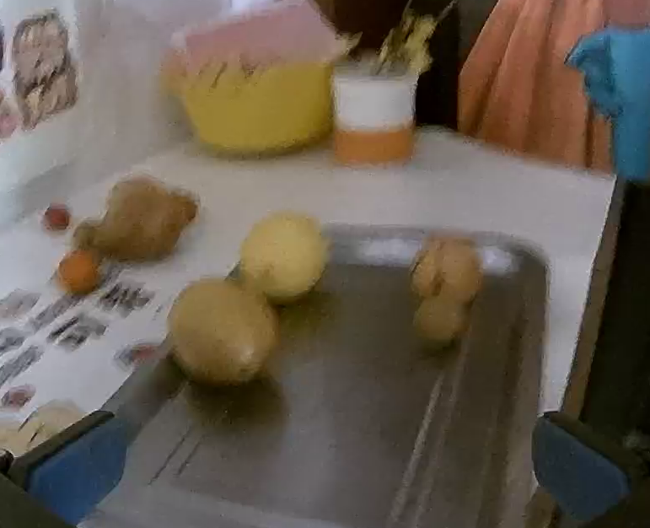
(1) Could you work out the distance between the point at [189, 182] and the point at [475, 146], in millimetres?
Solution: It's about 308 millimetres.
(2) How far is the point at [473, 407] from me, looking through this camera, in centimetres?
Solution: Estimated at 29.8 centimetres.
